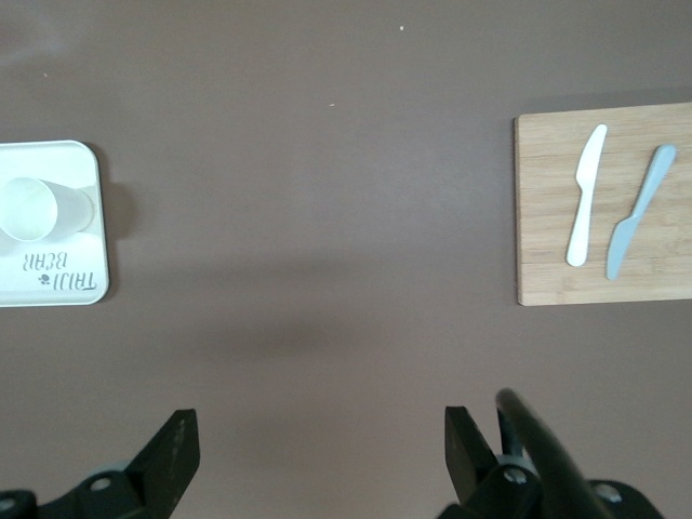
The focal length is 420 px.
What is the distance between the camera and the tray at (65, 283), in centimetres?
About 57.5 cm.
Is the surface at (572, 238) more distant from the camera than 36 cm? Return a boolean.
True
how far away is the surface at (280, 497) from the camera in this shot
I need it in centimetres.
About 59.2 cm.
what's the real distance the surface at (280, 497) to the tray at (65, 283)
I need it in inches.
About 16.8 in.
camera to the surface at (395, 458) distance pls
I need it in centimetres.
About 57.5 cm.
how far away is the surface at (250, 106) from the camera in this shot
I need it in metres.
About 0.539 m.
